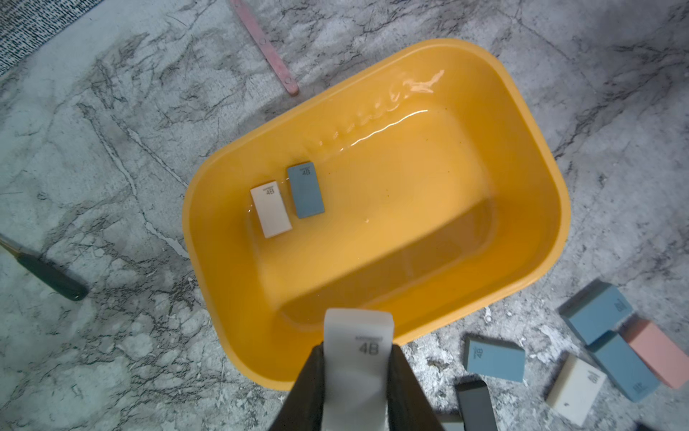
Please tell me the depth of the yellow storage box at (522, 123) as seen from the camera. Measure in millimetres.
roughly 153 millimetres

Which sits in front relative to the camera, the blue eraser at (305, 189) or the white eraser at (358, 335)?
the white eraser

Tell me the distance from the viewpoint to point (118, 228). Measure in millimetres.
roughly 243 millimetres

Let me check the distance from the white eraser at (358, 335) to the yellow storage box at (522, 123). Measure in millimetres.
roughly 159 millimetres

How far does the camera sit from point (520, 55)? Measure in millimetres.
roughly 212 millimetres

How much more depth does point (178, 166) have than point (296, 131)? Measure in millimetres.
roughly 57 millimetres

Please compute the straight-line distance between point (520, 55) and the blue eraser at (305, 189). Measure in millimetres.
roughly 219 millimetres

